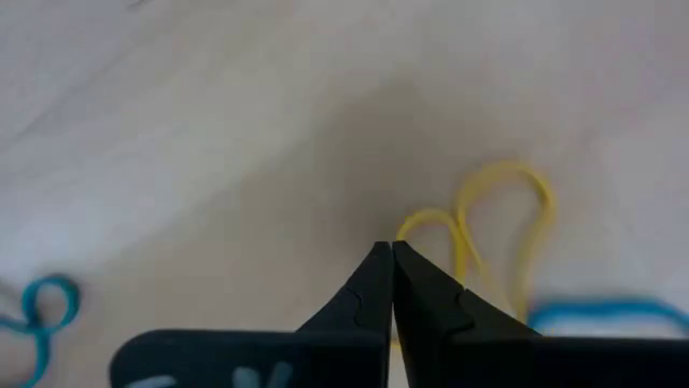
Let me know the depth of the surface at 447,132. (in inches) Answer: 4.1 in
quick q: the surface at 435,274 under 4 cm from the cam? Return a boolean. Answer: false
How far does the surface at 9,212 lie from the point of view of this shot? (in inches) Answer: 4.4 in
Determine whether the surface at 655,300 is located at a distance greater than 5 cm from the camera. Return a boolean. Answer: true
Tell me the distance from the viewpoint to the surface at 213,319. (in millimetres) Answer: 118 mm
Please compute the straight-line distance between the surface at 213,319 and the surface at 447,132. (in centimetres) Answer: 9.8 cm
